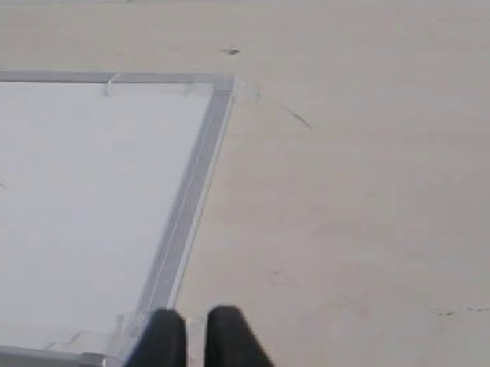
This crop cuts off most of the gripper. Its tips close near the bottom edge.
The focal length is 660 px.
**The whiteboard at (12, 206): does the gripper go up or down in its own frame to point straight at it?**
Down.

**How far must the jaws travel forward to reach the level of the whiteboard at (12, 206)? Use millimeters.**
262 mm.

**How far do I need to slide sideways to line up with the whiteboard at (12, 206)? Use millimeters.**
107 mm to the left.

